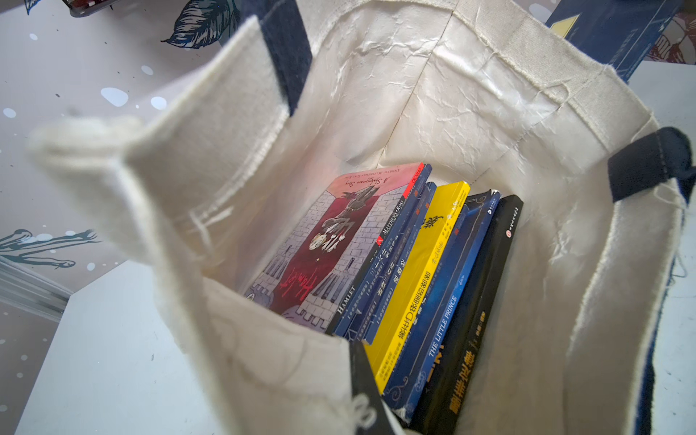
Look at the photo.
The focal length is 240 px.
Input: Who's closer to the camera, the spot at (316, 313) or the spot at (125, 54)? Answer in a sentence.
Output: The spot at (316, 313) is closer.
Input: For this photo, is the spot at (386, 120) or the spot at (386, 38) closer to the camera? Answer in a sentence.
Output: The nearer one is the spot at (386, 38).
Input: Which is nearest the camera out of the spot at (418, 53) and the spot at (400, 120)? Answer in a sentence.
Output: The spot at (418, 53) sits closer.
